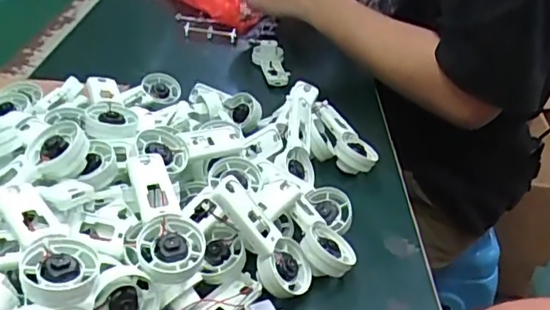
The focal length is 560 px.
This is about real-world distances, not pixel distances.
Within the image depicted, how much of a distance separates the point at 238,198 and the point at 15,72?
38.2cm

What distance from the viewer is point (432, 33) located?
0.62 metres

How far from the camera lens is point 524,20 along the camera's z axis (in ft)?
1.73

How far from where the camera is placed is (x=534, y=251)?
1259 millimetres

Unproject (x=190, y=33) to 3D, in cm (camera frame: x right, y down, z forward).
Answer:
(-11.8, -17.0, 78.5)

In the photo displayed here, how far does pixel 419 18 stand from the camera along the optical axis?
2.097 ft

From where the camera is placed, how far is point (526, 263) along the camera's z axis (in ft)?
4.16

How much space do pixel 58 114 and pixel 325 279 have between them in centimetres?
24.6

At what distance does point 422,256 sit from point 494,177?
0.40 metres

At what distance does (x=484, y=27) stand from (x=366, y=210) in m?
0.22

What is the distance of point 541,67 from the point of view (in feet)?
1.88

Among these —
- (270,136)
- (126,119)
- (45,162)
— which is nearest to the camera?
(45,162)

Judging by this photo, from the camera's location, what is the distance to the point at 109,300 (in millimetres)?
313

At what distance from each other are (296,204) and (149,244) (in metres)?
0.12

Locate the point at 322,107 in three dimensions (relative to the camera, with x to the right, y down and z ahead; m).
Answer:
(0.046, -0.046, 0.552)

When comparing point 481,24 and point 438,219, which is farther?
point 438,219

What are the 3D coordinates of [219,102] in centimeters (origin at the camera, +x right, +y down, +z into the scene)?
(-5.6, -5.3, 56.1)

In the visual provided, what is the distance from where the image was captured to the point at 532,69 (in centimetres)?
56.4

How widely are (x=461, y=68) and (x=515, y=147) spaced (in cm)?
28.0

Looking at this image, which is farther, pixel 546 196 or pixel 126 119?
pixel 546 196

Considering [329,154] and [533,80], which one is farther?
[533,80]

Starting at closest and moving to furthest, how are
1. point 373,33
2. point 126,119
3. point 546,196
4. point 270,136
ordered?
point 126,119, point 270,136, point 373,33, point 546,196

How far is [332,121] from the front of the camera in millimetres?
552
